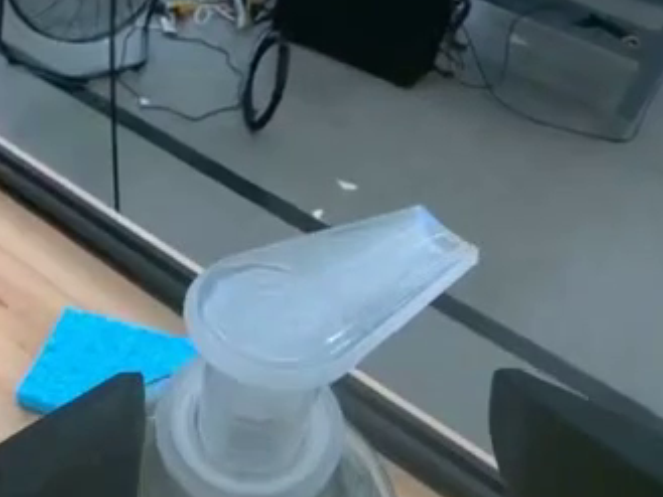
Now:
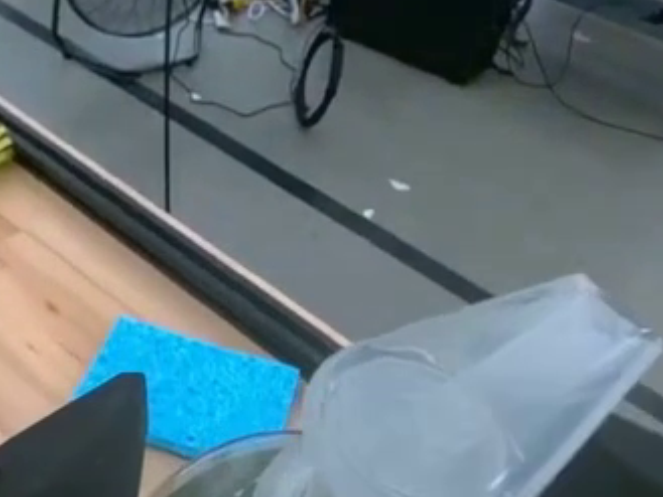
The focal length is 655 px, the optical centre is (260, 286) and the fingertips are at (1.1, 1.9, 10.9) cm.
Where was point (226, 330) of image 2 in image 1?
[171, 319]
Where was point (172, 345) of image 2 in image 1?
[119, 333]
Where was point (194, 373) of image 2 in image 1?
[141, 359]
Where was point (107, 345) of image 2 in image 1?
[54, 335]
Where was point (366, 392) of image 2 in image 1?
[237, 293]
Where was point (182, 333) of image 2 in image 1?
[129, 322]
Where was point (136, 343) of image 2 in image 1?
[83, 332]
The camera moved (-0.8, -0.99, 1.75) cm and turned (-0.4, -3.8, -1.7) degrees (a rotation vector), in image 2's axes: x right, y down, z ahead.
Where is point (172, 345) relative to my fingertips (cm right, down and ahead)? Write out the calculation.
Same point in image 1: (119, 333)
Lens distortion: small
With the camera's turn undone = (119, 333) rotated by (0.4, 3.8, 1.7) degrees = (163, 324)
Parallax in y = 324 − 345 = -21 px
Pixels from centre = 324 − 286 = 38 px
Depth = (focal length × move down − pixels from centre × move ahead) ÷ parallax = (655 × (-0.99) − 38 × 1.75) ÷ (-21) = (-648.45 − 66.5) ÷ (-21) = -714.95 ÷ (-21) = 34.0 cm
Right of the camera = (x − centre x) × depth ÷ focal length = (172 − 260) × 34.0 ÷ 655 = -4.6 cm
Down from the camera = (y − centre y) × depth ÷ focal length = (345 − 286) × 34.0 ÷ 655 = 3.1 cm
From the fingertips = (right, down, depth) − fingertips = (-4.6, 3.1, 34.0) − (1.1, 1.9, 10.9) = (-5.7, 1.2, 23.1) cm
Between the fingers? no
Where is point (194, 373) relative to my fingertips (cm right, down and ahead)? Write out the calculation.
Same point in image 1: (141, 359)
Lens distortion: small
With the camera's turn undone = (141, 359) rotated by (0.4, 3.8, 1.7) degrees = (183, 351)
Parallax in y = 351 − 373 = -22 px
Pixels from centre = 351 − 286 = 65 px
Depth = (focal length × move down − pixels from centre × move ahead) ÷ parallax = (655 × (-0.99) − 65 × 1.75) ÷ (-22) = (-648.45 − 113.75) ÷ (-22) = -762.2 ÷ (-22) = 34.6 cm
Right of the camera = (x − centre x) × depth ÷ focal length = (194 − 260) × 34.6 ÷ 655 = -3.5 cm
Down from the camera = (y − centre y) × depth ÷ focal length = (373 − 286) × 34.6 ÷ 655 = 4.6 cm
From the fingertips = (right, down, depth) − fingertips = (-3.5, 4.6, 34.6) − (1.1, 1.9, 10.9) = (-4.6, 2.7, 23.7) cm
Between the fingers? no
